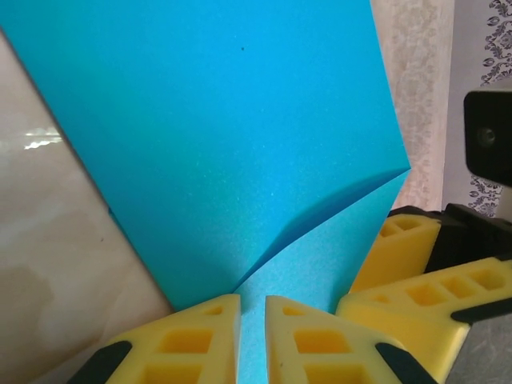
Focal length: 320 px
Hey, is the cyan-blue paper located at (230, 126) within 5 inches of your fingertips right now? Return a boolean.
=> True
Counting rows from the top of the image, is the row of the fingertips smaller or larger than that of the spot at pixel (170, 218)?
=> Larger
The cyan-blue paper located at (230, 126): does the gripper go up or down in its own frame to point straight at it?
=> Up
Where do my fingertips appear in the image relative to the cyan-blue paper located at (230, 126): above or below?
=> Below
